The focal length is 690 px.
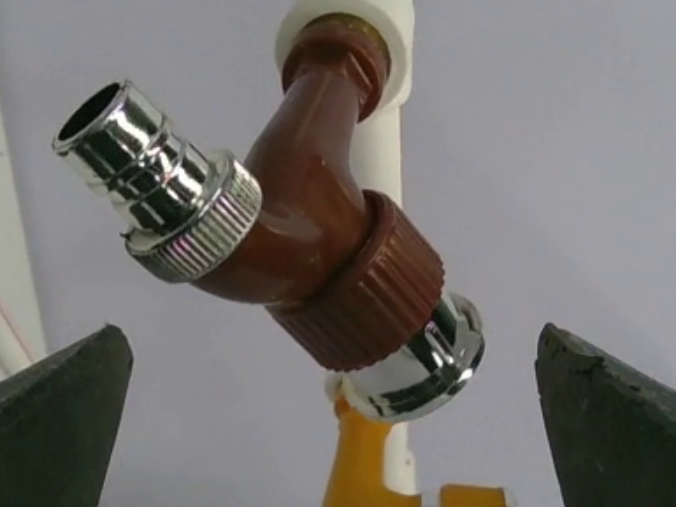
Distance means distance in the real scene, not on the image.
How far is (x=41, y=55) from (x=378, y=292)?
64.1 cm

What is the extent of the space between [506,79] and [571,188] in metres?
0.124

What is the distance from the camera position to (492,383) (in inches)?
29.30

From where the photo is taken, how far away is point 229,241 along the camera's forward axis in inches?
4.36

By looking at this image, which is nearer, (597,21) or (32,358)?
(597,21)

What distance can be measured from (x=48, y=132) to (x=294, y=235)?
0.647 meters

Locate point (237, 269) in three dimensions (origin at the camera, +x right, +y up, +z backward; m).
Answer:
(-0.017, -0.003, -0.116)

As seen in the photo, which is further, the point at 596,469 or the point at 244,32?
the point at 244,32

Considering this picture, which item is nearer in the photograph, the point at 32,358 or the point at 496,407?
the point at 32,358

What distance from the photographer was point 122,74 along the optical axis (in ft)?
2.195

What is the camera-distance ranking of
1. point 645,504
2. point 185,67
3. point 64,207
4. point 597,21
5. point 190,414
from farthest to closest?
point 190,414 → point 64,207 → point 185,67 → point 597,21 → point 645,504

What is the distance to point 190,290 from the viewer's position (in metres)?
0.739

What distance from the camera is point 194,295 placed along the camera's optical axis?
0.740 meters

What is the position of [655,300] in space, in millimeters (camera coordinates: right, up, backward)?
(326, -49, -697)

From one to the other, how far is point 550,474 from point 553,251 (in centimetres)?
26.9

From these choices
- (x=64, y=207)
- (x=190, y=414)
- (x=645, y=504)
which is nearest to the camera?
(x=645, y=504)

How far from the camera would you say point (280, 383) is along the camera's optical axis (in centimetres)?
76.7

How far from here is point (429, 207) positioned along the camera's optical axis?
68.6 centimetres

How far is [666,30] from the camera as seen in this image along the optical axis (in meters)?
0.612

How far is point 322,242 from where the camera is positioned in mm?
130

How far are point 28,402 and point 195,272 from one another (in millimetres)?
31

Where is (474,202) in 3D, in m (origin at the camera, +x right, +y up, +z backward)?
(0.136, 0.050, -0.680)

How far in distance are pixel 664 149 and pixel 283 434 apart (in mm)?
503
